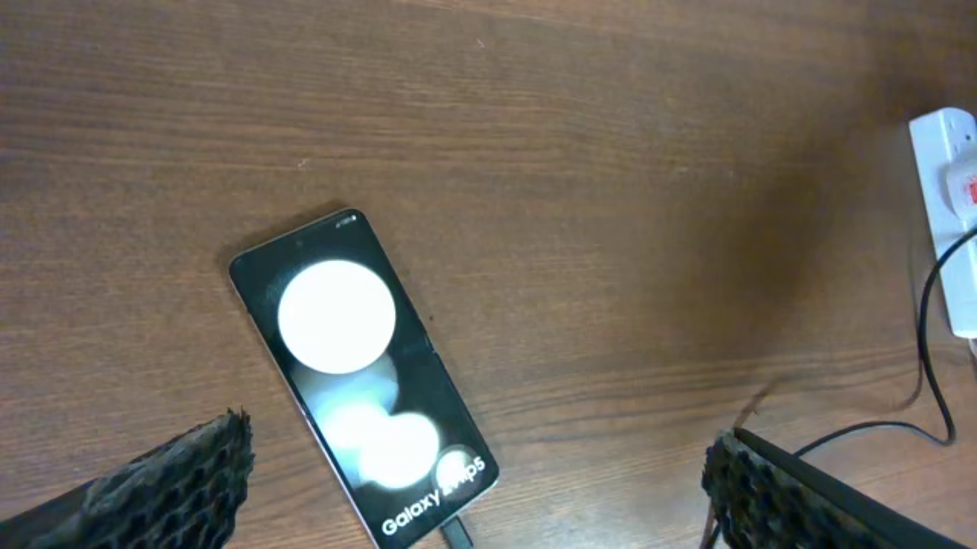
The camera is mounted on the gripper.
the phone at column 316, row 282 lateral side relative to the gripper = left
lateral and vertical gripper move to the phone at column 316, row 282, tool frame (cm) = left: 8.5 / down: 3.9
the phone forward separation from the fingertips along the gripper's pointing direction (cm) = 14.8
